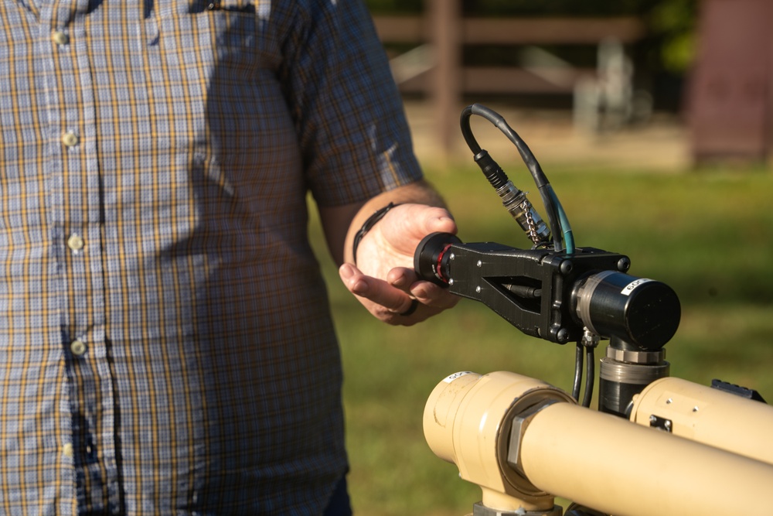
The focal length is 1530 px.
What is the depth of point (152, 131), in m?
1.350
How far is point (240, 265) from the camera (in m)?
1.380
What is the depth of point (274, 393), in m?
1.397
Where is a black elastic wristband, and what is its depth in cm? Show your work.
Location: (368, 227)
Opposite edges: (352, 258), (389, 203)
Apparent size = sqrt((389 - 352)**2 + (258 - 203)**2) = 66 px
Real size ~ 6.2 cm
Depth = focal length * real size / apparent size = 1530 * 6.2 / 66 = 143.7 cm
